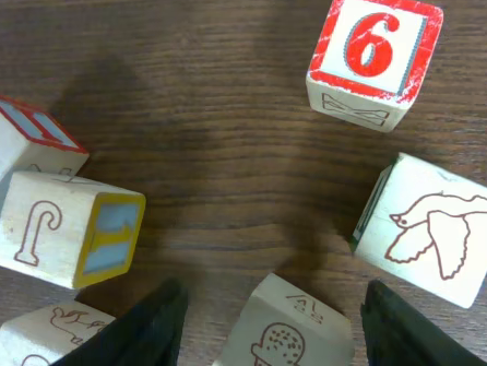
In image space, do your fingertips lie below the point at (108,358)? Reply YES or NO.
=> NO.
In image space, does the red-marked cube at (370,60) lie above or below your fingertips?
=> In the picture, the red-marked cube at (370,60) is above the fingertips.
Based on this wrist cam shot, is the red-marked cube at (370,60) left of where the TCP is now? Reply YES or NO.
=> NO
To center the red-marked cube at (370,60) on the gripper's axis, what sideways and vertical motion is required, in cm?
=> The gripper should go 3 cm to the right and 6 cm up.
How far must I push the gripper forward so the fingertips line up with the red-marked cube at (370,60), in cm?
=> Estimated 3 cm.
